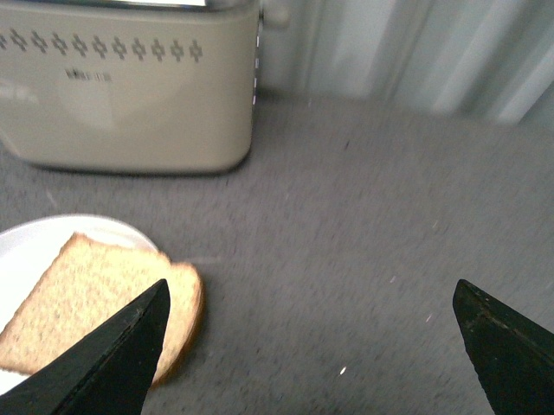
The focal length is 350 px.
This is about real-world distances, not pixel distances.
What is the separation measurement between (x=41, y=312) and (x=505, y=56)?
0.610m

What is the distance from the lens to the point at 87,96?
0.274 m

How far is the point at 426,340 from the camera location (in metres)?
0.291

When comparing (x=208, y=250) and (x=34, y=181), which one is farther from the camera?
(x=34, y=181)

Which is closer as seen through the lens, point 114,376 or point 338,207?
point 114,376

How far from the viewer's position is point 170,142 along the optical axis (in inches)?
12.56

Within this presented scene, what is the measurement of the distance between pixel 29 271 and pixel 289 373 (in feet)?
0.763

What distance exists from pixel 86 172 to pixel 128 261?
0.145 metres

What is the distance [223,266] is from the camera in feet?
1.027

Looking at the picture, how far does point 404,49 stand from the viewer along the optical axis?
47.6 cm

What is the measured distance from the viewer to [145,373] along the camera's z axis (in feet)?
0.281

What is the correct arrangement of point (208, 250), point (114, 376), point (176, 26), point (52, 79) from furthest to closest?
point (208, 250) > point (52, 79) > point (176, 26) > point (114, 376)

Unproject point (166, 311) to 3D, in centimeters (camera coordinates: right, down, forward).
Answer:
(-3.2, 2.9, 9.8)

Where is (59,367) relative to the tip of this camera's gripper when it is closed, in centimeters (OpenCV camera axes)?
(-5.0, 0.8, -3.5)

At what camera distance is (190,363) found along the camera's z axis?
262mm

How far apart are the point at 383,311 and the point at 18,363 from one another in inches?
11.04

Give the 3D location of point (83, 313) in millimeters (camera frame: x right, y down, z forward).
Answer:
(-145, 76, 256)

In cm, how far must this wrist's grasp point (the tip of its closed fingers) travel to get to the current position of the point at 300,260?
22.6

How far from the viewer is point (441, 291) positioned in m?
0.320

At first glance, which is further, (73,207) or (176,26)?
(73,207)

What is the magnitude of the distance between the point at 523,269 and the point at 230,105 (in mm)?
329

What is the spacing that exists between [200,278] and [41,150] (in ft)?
0.675

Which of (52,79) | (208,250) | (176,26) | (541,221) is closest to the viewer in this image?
(176,26)

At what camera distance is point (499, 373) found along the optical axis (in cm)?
8.2

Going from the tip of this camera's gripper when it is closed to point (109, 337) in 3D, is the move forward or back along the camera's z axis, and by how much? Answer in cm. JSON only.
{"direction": "back", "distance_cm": 2.6}

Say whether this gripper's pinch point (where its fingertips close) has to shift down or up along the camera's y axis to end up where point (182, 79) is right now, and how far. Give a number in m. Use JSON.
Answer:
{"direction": "up", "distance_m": 0.126}

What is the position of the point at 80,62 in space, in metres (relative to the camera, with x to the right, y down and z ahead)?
(-0.145, -0.110, 0.251)
